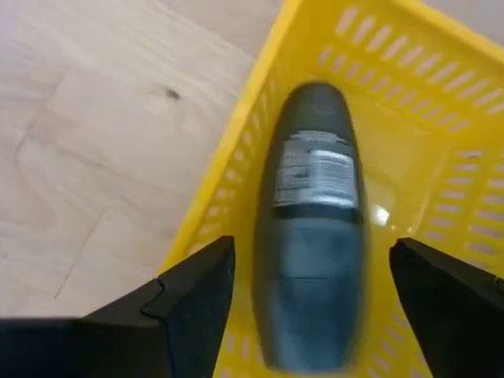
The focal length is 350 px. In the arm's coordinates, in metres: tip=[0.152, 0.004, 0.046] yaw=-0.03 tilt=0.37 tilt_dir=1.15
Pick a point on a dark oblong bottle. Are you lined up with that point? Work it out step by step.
Dark oblong bottle: pixel (311, 211)
Where the gripper would land: (302, 242)
Offset right in the picture ≈ 0.003 m
Offset up in the picture ≈ 0.011 m
Picture right, in the arm's axes = (cos(yaw), sin(yaw)) = (cos(-0.03), sin(-0.03)) = (1.000, -0.030)
Picture up, in the arm's axes = (-sin(yaw), cos(yaw)) = (0.030, 1.000)
Move = offset right · picture right + offset up · picture up = 0.003 · (1.000, -0.030) + 0.011 · (0.030, 1.000) = (0.003, 0.011) m
New position = tip + move = (0.152, 0.004) + (0.003, 0.011) = (0.155, 0.015) m
Distance to move = √(0.003² + 0.011²) = 0.011 m
Lined up (within 0.02 m)? 0.011 < 0.02, so yes
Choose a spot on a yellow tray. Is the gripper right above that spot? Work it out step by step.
Yellow tray: pixel (435, 158)
Where the gripper would land: (302, 242)
Offset right in the picture ≈ 0.075 m
Offset up in the picture ≈ 0.034 m
Picture right, in the arm's axes = (cos(yaw), sin(yaw)) = (cos(-0.03), sin(-0.03)) = (1.000, -0.030)
Picture up, in the arm's axes = (-sin(yaw), cos(yaw)) = (0.030, 1.000)
Move = offset right · picture right + offset up · picture up = 0.075 · (1.000, -0.030) + 0.034 · (0.030, 1.000) = (0.076, 0.032) m
New position = tip + move = (0.152, 0.004) + (0.076, 0.032) = (0.228, 0.036) m
Distance to move = √(0.076² + 0.032²) = 0.082 m
Lined up (within 0.02 m)? 0.082 ≥ 0.02, so no
